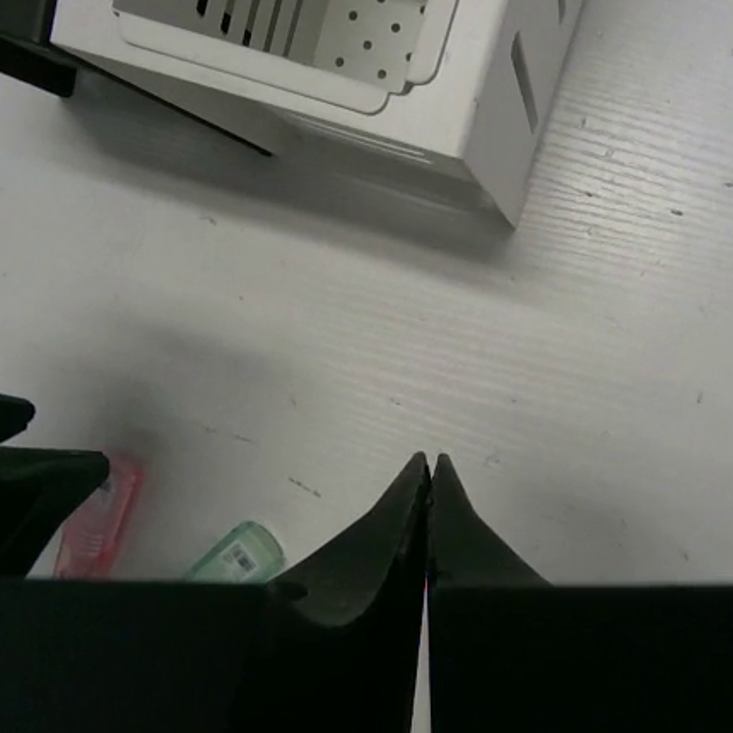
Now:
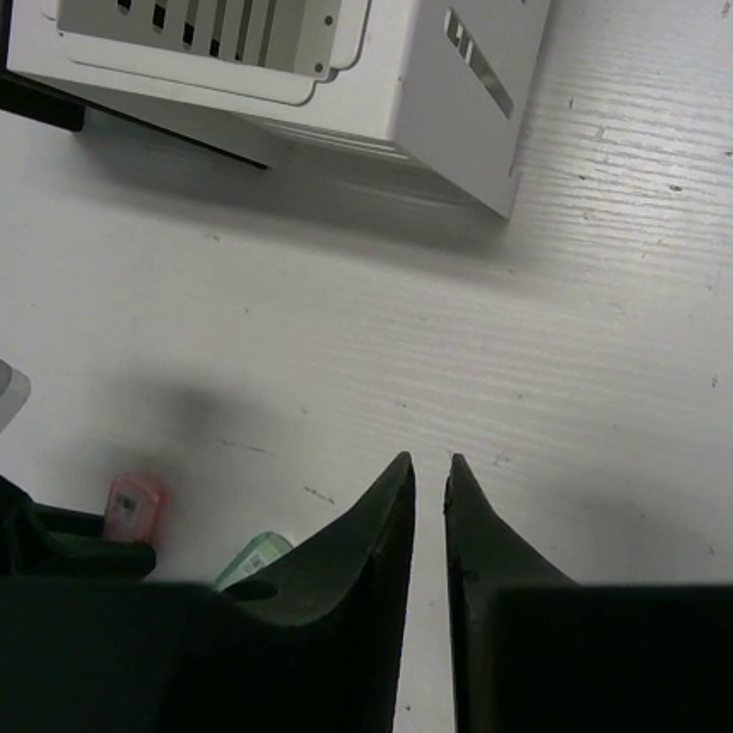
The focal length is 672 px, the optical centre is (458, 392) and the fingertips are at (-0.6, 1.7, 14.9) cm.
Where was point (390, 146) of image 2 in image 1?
[453, 161]
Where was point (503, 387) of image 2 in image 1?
[497, 390]
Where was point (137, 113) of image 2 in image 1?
[163, 94]
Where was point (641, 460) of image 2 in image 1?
[625, 468]
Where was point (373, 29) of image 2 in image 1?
[452, 49]
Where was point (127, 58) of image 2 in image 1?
[187, 47]
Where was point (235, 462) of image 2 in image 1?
[219, 450]
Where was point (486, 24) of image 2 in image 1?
[534, 46]
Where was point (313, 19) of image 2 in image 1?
[336, 13]
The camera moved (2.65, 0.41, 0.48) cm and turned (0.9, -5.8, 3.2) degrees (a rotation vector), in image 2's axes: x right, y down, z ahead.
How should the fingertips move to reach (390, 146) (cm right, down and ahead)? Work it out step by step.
Same point in image 1: (453, 161)
Lens distortion: small
With the camera's turn undone = (453, 161) rotated by (-0.9, 5.8, -3.2) degrees = (508, 171)
Parallax in x = 508 - 390 = 118 px
Pixels from centre = 508 - 458 = 50 px
Depth = (focal length × move right - pixels from centre × move ahead) / parallax = (672 × 2.65 - 50 × 0.48) / 118 = (1780.8 - 24) / 118 = 1756.8 / 118 = 14.9 cm
Right of the camera = (x - centre x) × depth / focal length = (390 - 458) × 14.9 / 672 = -1.5 cm
Down from the camera = (y - centre y) × depth / focal length = (146 - 392) × 14.9 / 672 = -5.5 cm
From the fingertips = (right, down, depth) - fingertips = (-1.5, -5.5, 14.9) - (-0.6, 1.7, 14.9) = (-0.9, -7.2, 0.0) cm
If I closed now, would that point be between the fingertips? no
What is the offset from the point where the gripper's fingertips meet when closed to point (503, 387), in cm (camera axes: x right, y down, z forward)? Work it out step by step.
Same point in image 1: (497, 390)
Lens distortion: small
With the camera's turn undone = (497, 390) rotated by (-0.9, 5.8, -3.2) degrees = (566, 396)
Parallax in x = 566 - 503 = 63 px
Pixels from centre = 566 - 458 = 108 px
Depth = (focal length × move right - pixels from centre × move ahead) / parallax = (672 × 2.65 - 108 × 0.48) / 63 = (1780.8 - 51.84) / 63 = 1728.96 / 63 = 27.4 cm
Right of the camera = (x - centre x) × depth / focal length = (503 - 458) × 27.4 / 672 = 1.8 cm
Down from the camera = (y - centre y) × depth / focal length = (387 - 392) × 27.4 / 672 = -0.2 cm
From the fingertips = (right, down, depth) - fingertips = (1.8, -0.2, 27.4) - (-0.6, 1.7, 14.9) = (2.4, -1.9, 12.5) cm
If I closed now, would that point be between the fingertips? no
